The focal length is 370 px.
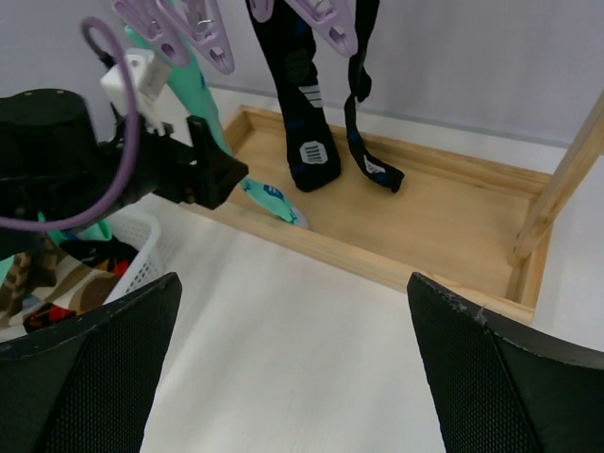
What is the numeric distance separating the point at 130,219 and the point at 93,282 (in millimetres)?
102

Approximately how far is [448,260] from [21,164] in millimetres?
499

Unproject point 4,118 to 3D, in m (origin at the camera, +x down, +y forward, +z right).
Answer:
(-0.078, 0.256, -0.209)

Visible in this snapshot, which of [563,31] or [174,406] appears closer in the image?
[174,406]

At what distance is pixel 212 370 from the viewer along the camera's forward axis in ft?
1.61

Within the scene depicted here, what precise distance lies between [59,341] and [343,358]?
0.43 metres

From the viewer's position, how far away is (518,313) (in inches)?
16.68

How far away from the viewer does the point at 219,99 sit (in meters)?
0.85

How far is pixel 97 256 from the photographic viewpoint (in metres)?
0.58

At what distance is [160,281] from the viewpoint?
0.13 meters

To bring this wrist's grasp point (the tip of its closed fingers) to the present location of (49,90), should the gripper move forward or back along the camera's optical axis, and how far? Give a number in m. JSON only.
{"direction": "forward", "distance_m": 0.135}

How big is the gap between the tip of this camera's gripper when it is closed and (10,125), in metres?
0.25

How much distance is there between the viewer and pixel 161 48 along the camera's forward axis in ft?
1.07

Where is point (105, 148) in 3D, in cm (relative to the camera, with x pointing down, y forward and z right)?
(-7.2, 32.8, -17.6)

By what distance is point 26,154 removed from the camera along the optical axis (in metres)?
0.27

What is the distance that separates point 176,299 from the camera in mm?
147

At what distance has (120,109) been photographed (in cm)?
34.1

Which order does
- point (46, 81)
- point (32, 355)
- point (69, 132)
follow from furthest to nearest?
point (46, 81)
point (69, 132)
point (32, 355)

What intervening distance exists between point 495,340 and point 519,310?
1.323 feet

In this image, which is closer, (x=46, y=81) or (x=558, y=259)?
(x=558, y=259)

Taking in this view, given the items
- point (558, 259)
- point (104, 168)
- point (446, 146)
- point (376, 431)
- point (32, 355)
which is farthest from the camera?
point (446, 146)

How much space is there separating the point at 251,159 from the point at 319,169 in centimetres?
15.2

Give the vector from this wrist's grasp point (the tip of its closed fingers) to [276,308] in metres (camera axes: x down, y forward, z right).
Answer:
(0.092, 0.380, -0.032)

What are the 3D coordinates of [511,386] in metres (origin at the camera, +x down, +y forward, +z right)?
(0.034, 0.079, 0.045)

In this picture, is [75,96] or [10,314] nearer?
[75,96]

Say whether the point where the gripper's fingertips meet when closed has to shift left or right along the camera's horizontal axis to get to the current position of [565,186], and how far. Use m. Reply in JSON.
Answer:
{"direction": "right", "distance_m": 0.269}

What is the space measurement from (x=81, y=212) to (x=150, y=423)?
0.30 metres
